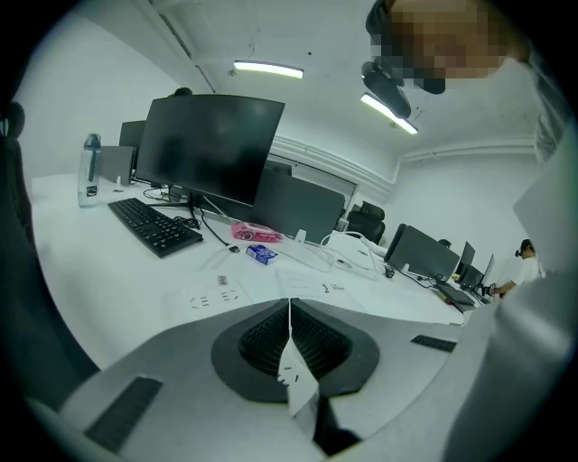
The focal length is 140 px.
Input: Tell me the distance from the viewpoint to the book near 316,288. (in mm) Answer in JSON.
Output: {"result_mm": 300}
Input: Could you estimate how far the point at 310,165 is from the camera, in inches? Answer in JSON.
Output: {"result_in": 132.0}
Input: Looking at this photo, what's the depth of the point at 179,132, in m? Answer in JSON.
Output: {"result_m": 0.353}
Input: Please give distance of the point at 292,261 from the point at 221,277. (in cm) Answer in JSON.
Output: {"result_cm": 23.7}
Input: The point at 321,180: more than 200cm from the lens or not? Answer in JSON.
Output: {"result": true}
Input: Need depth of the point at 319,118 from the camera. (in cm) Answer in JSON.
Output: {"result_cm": 258.6}
